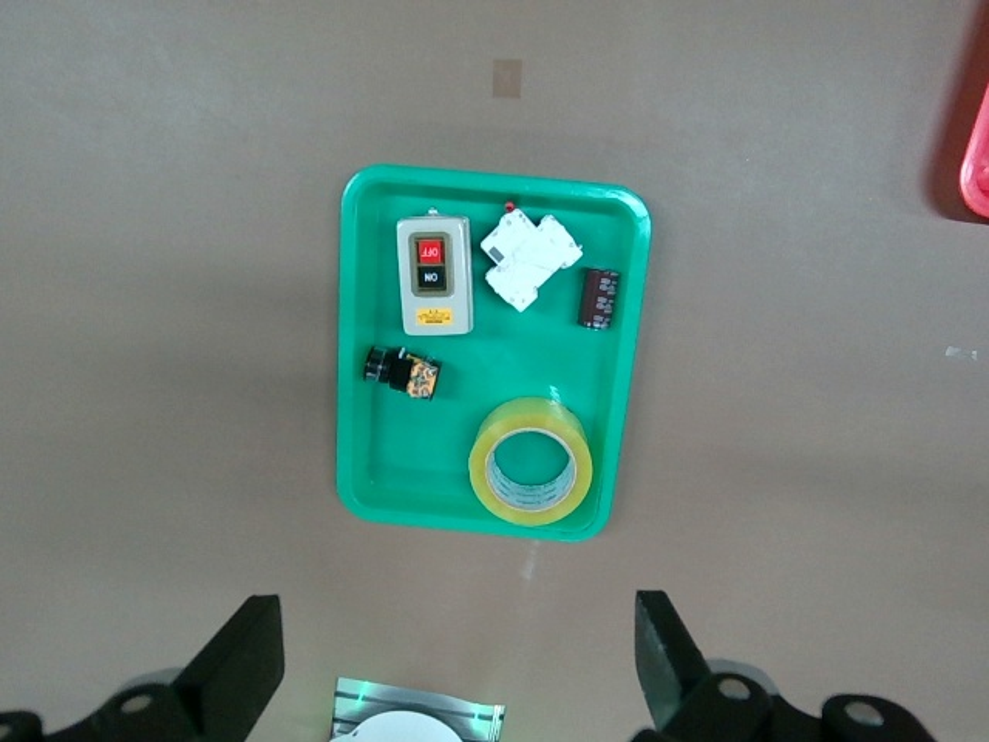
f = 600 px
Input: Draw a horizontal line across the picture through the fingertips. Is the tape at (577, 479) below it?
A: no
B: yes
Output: A
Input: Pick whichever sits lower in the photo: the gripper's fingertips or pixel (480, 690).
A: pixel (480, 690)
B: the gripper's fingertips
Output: A
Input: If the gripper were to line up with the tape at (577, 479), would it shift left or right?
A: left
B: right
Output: B
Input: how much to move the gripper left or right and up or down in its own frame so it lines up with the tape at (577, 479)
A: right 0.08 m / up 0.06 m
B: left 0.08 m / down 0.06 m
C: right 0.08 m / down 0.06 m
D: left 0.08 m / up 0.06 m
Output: C
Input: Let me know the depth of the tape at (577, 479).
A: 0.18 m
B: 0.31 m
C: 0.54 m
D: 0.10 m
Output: C
